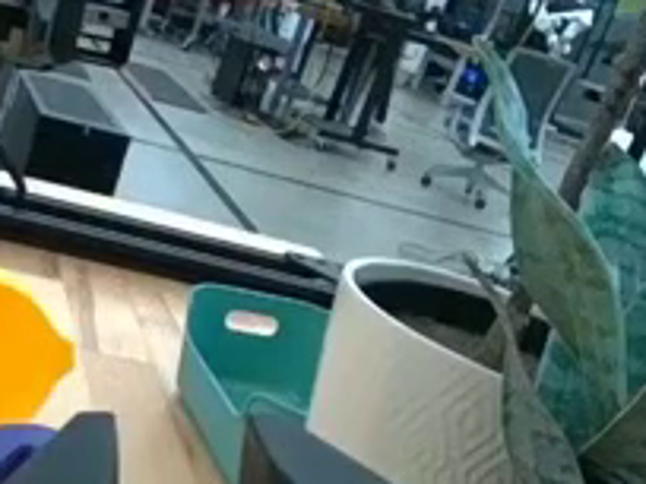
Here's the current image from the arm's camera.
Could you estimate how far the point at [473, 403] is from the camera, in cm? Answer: 36.9
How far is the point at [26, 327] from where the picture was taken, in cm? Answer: 44.6
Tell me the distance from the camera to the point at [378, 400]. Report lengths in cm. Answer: 38.6
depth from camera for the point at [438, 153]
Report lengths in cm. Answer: 504.2
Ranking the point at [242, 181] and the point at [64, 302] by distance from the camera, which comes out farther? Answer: point at [242, 181]
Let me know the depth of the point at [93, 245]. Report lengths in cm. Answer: 76.7
